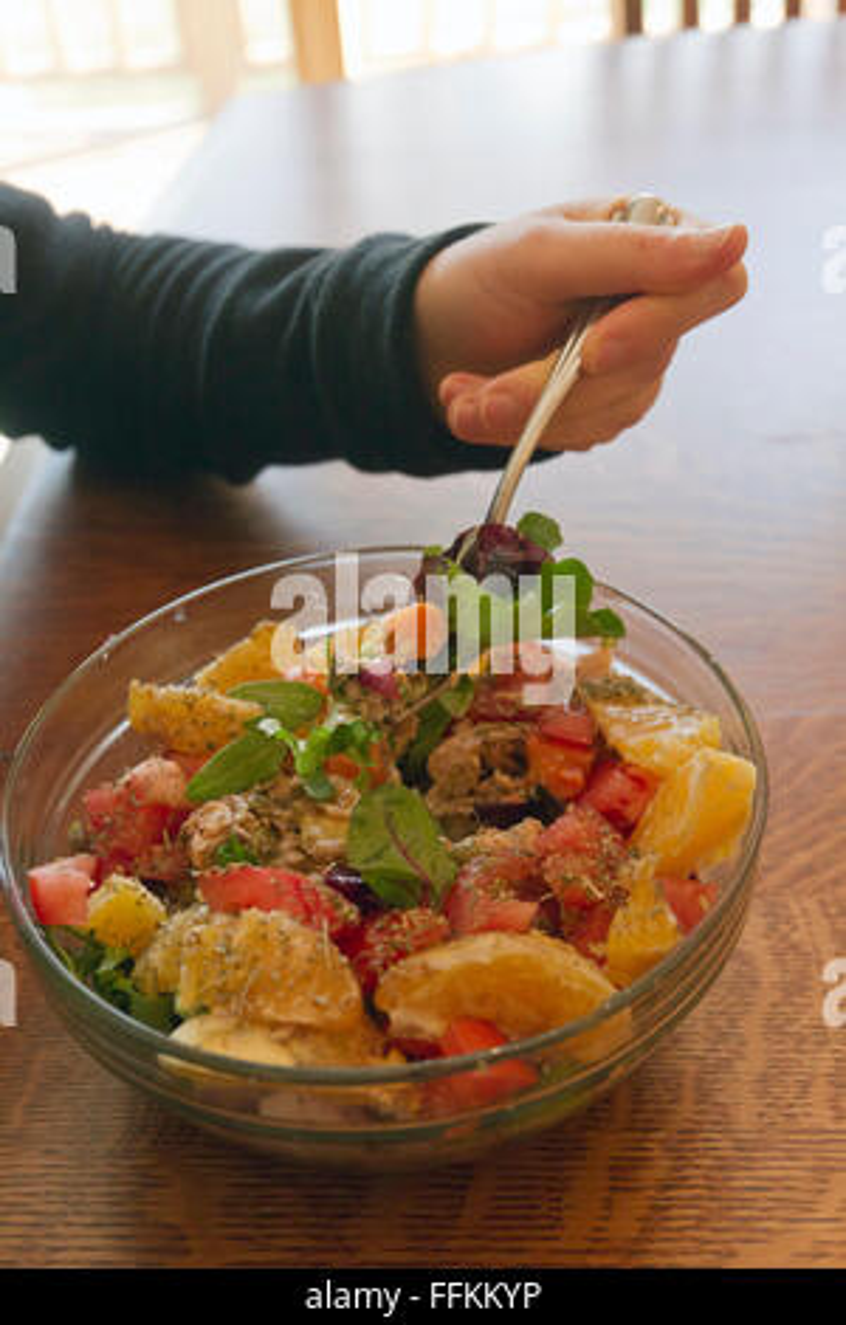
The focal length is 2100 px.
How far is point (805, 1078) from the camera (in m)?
0.60
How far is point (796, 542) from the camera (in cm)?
81.9
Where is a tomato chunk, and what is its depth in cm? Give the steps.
Location: (280, 897)
Opposite edges: (201, 878), (359, 917)
Span in pixels = sqrt((359 - 201)^2 + (917 - 878)^2) = 163 px
Physical span ≈ 4.4 cm
Depth = focal length * physical span / span in pixels = 2100 * 4.4 / 163 = 56.7 cm
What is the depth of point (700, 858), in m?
0.59
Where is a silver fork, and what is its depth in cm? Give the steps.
Location: (565, 367)
Opposite edges: (463, 559), (652, 198)
Span in pixels = sqrt((652 - 463)^2 + (559 - 198)^2) = 407 px
Physical span ≈ 14.1 cm
Depth = focal length * physical span / span in pixels = 2100 * 14.1 / 407 = 72.8 cm
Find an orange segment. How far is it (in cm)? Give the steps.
Location: (497, 990)
Opposite edges: (379, 985), (610, 993)
Span in pixels = sqrt((610 - 379)^2 + (993 - 985)^2) = 231 px
Physical span ≈ 6.0 cm
Depth = focal length * physical span / span in pixels = 2100 * 6.0 / 231 = 54.5 cm
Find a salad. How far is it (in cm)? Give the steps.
Location: (401, 838)
Opposite edges: (40, 923), (751, 765)
Span in pixels = sqrt((751 - 40)^2 + (923 - 765)^2) = 728 px
Physical span ≈ 20.3 cm
Depth = focal length * physical span / span in pixels = 2100 * 20.3 / 728 = 58.6 cm
